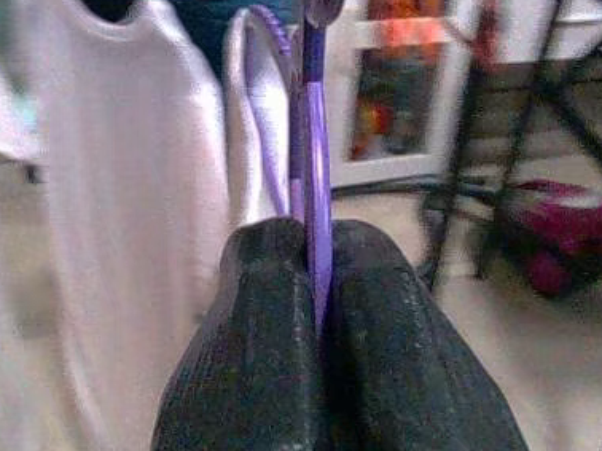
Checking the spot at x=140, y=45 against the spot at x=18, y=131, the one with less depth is the spot at x=140, y=45.
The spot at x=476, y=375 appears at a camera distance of 7 centimeters.
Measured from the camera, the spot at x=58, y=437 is 99 centimeters away.
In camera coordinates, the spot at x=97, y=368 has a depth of 77 centimeters.
